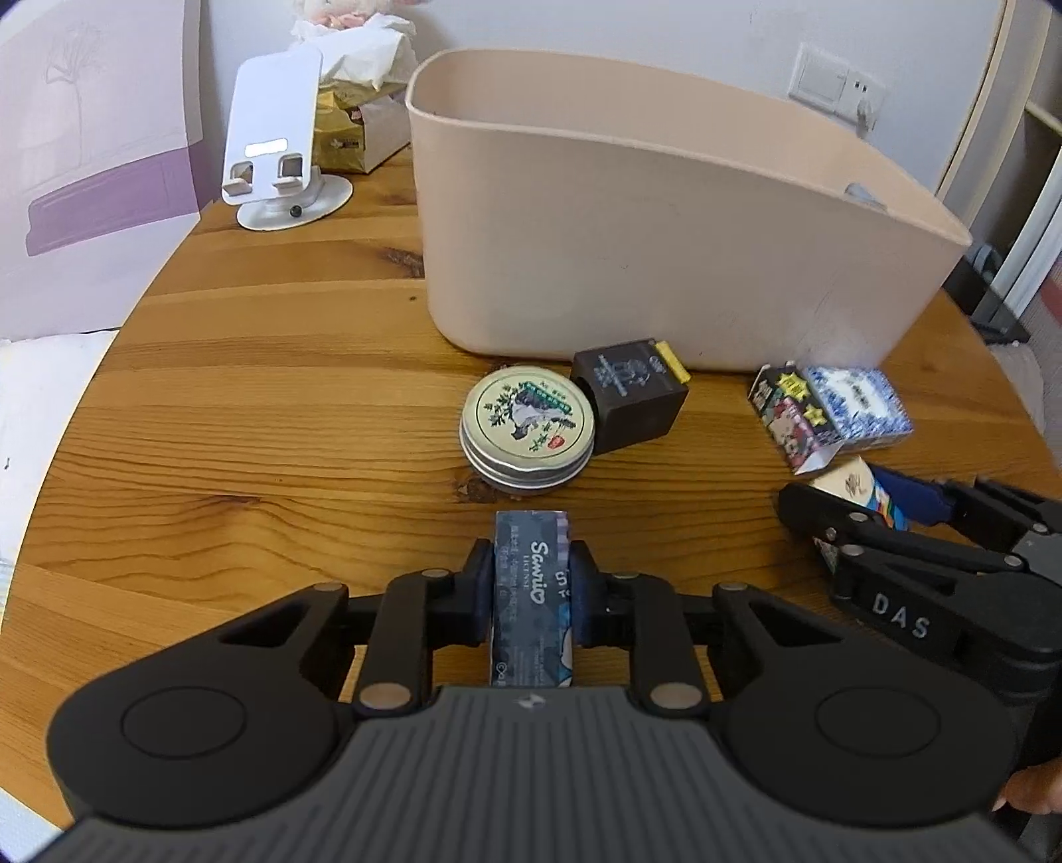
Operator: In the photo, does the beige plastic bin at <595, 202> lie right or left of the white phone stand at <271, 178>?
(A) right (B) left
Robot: (A)
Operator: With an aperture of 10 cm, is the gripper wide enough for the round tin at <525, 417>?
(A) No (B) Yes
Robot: (B)
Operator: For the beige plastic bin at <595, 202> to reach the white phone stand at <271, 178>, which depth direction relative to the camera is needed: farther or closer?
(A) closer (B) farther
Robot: (B)
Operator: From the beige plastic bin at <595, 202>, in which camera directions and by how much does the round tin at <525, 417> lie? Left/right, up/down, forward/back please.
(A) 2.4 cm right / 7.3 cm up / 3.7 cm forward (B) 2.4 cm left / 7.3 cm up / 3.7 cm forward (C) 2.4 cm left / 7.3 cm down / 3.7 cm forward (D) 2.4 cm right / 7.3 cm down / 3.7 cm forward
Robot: (C)
